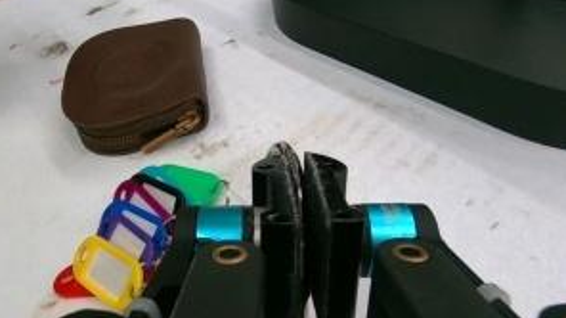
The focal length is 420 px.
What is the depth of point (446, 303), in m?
0.062
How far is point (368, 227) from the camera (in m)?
0.089
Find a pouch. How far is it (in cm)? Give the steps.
Location: (134, 87)
Endpoints: (61, 103), (203, 78)
Size in pixels = sqrt((203 - 61)^2 + (103 - 78)^2) = 144 px
Physical size ≈ 8.4 cm
Distance from the camera = focal length * physical size / size in pixels = 420 * 8.4 / 144 = 24.5 cm
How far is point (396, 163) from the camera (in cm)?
20.4
